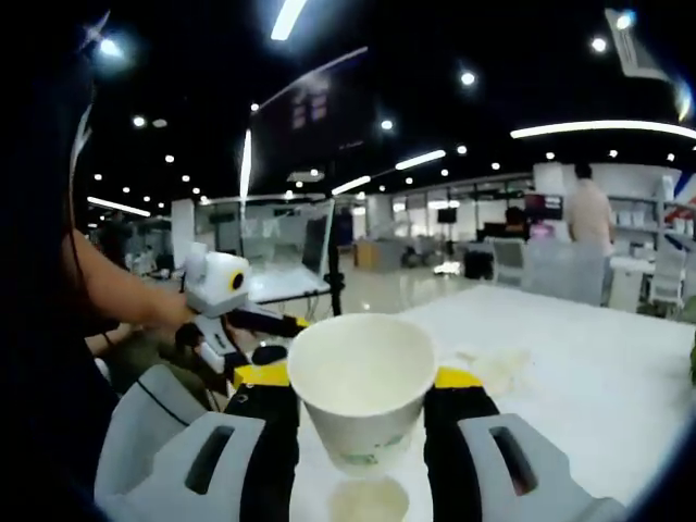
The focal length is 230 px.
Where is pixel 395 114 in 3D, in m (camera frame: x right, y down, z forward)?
(0.560, -2.287, 2.958)

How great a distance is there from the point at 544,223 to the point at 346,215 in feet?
15.84

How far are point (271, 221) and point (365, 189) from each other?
3.02 metres

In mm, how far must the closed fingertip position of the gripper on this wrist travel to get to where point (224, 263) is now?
207

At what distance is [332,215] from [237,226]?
6.88m

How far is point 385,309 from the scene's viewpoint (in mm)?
3272

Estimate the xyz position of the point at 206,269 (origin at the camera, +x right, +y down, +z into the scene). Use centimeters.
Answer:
(-17.3, 0.5, 22.0)

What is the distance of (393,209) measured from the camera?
6.06 m

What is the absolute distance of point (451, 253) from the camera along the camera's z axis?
5.56 m

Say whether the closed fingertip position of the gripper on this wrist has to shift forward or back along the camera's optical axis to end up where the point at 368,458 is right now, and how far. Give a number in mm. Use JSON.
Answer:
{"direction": "back", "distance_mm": 41}

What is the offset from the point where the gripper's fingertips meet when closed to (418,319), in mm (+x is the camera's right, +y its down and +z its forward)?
(192, 132, 626)

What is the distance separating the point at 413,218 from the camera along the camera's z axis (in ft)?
19.58

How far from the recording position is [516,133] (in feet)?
7.95

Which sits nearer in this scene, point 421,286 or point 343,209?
point 421,286

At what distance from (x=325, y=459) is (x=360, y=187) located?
6.26m

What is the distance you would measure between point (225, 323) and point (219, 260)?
0.08 meters

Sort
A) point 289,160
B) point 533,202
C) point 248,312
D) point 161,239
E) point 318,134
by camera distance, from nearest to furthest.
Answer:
point 248,312 < point 318,134 < point 289,160 < point 533,202 < point 161,239

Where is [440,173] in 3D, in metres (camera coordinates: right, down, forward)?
(2.168, -2.395, 5.471)

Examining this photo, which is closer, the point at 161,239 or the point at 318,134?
the point at 318,134

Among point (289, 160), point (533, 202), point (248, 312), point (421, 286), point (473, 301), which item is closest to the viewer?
point (248, 312)

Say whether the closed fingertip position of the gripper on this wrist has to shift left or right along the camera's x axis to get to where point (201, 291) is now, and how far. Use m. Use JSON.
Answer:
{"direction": "left", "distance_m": 0.187}

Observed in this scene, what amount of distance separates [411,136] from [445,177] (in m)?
2.33

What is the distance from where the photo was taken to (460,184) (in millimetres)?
5601

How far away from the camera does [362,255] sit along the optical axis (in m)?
5.83

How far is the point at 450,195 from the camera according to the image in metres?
5.69

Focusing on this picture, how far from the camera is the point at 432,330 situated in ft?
2.16
